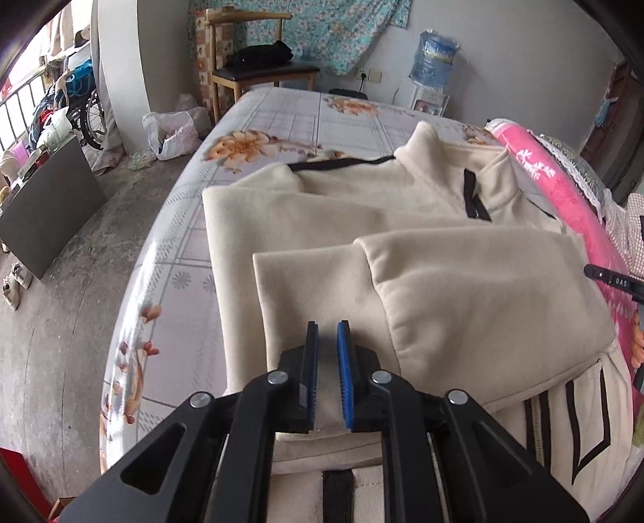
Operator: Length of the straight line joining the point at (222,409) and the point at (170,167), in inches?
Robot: 49.9
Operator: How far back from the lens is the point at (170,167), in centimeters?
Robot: 96.4
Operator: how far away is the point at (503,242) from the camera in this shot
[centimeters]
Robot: 17.6
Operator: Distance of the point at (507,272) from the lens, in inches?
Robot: 6.2
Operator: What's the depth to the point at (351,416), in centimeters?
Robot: 6.6
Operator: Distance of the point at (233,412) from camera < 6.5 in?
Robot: Yes
